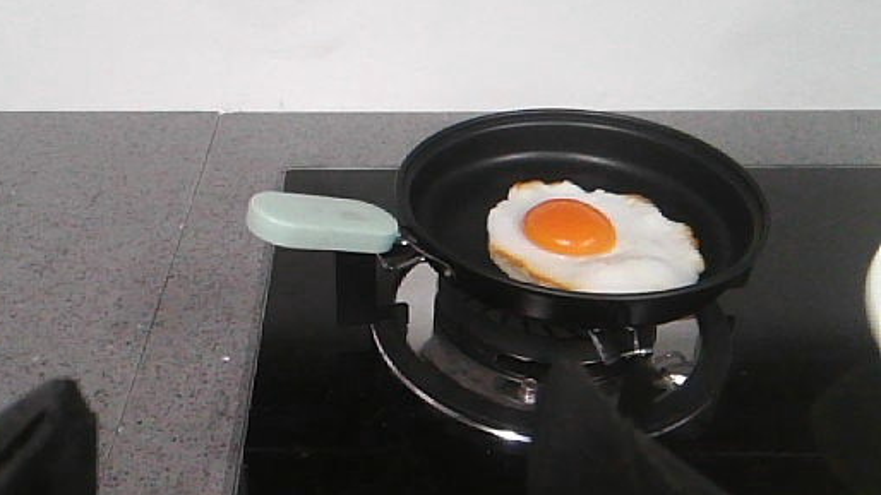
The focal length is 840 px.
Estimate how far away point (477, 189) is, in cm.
43.9
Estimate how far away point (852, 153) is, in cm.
59.8
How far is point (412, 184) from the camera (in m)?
0.407
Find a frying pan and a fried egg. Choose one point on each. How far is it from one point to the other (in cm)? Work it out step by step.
Frying pan: at (456, 175), depth ≈ 44.0 cm
Fried egg: at (563, 235), depth ≈ 37.6 cm
Gap across the image ≈ 5.0 cm
Depth gap = 44.0 − 37.6 = 6.4 cm
Total distance = √(gap across the image² + depth gap²) = √(5.0² + 6.4²) = 8.1 cm
